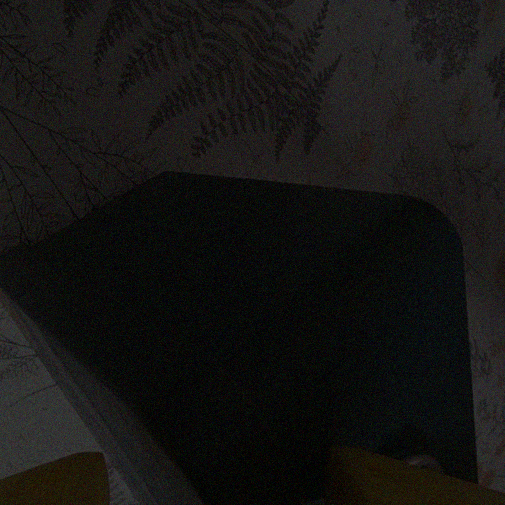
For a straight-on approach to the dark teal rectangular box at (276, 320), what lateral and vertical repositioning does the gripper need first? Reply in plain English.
Correction is 1.0 cm to the right and 3.1 cm up.
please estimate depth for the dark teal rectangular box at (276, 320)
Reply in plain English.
That's 8.4 cm.
